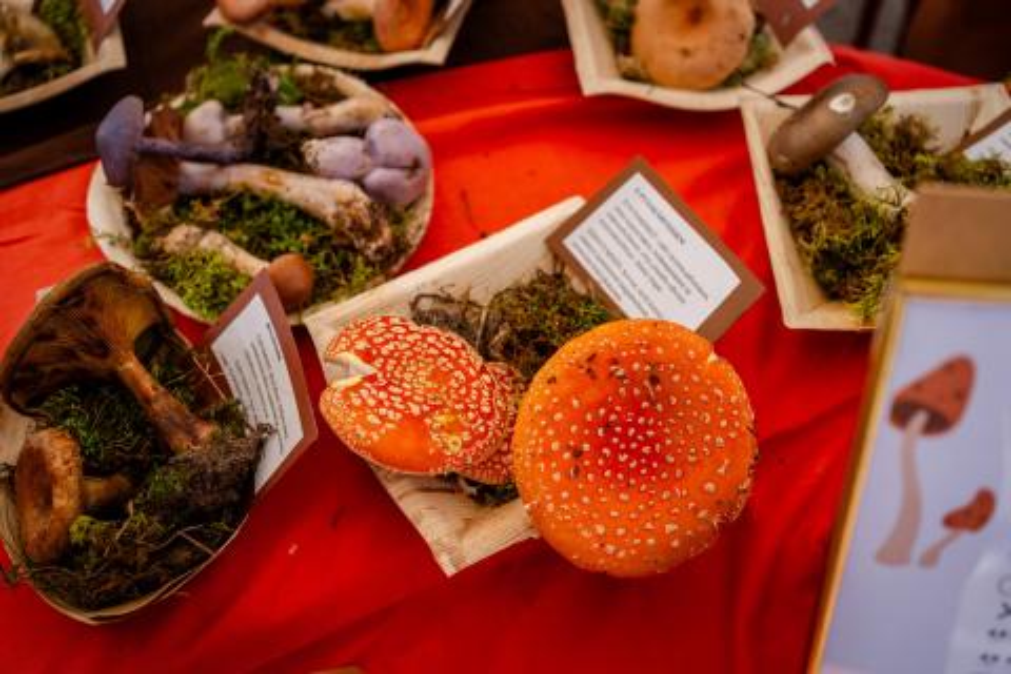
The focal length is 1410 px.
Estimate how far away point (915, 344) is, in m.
0.530
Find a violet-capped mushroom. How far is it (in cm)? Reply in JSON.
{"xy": [133, 144], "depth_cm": 85.7}
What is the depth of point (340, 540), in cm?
79.4
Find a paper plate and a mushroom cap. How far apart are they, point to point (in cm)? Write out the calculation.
Paper plate: pixel (121, 230), depth ≈ 88.8 cm
Mushroom cap: pixel (635, 447), depth ≈ 68.4 cm
Difference across the image ≈ 32.8 cm
Depth difference = 88.8 - 68.4 = 20.4 cm
Straight-line distance = sqrt(difference across the image^2 + depth difference^2) = sqrt(32.8^2 + 20.4^2) = 38.6 cm
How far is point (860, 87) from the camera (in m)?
0.850
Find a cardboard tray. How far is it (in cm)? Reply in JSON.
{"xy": [474, 281], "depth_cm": 83.7}
